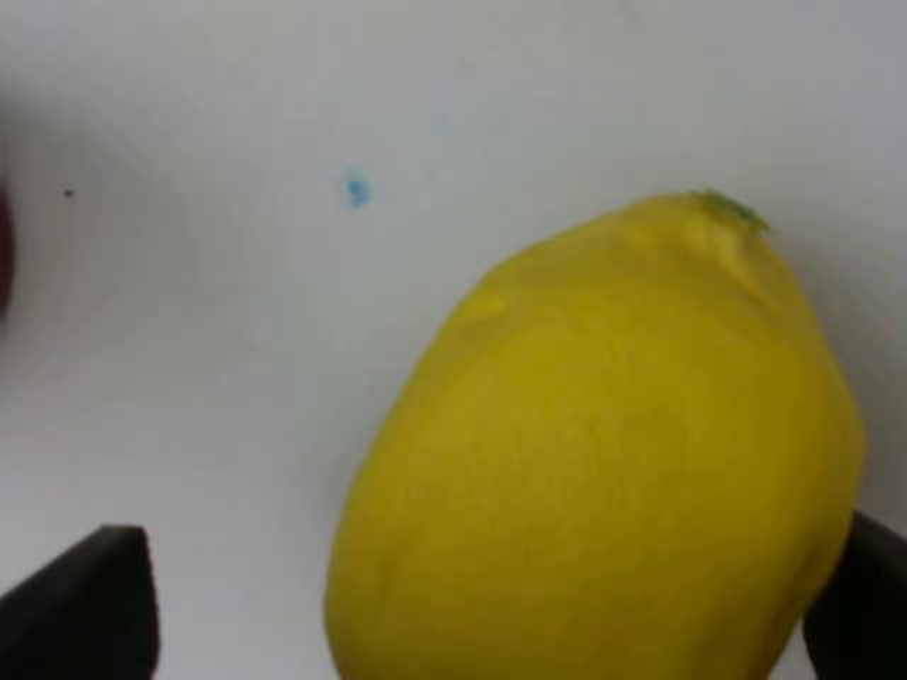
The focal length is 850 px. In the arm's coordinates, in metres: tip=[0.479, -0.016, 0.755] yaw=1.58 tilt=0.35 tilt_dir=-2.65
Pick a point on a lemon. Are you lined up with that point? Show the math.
Lemon: at (610, 475)
Going straight down, the gripper lands at: (486, 565)
Offset right in the picture ≈ 0.016 m
Offset up in the picture ≈ 0.018 m
Picture right, in the arm's axes = (cos(yaw), sin(yaw)) = (cos(1.58), sin(1.58)) = (-0.009, 1.000)
Picture up, in the arm's axes = (-sin(yaw), cos(yaw)) = (-1.000, -0.009)
Move = offset right × picture right + offset up × picture up = 0.016 × (-0.009, 1.000) + 0.018 × (-1.000, -0.009) = (-0.018, 0.016) m
Target = tip + move = (0.479, -0.016) + (-0.018, 0.016) = (0.461, 0.000) m
Length of the move = √((-0.018)² + 0.016²) = 0.024 m
Lined up (within 0.02 m)? 0.024 ≥ 0.02, so no
